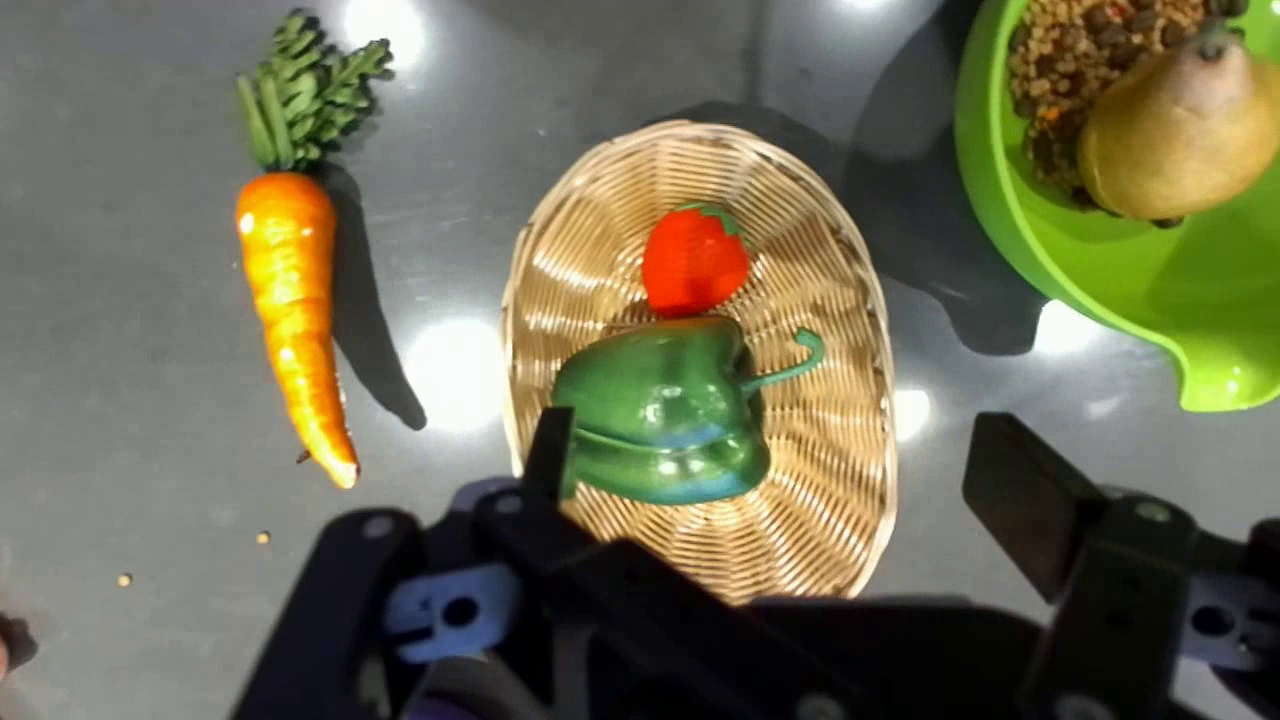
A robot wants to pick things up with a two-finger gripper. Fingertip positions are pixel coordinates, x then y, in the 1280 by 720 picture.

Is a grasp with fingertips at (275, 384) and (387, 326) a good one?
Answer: Yes

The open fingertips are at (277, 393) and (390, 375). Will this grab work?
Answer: Yes

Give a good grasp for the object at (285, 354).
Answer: [[251, 343], [386, 308]]

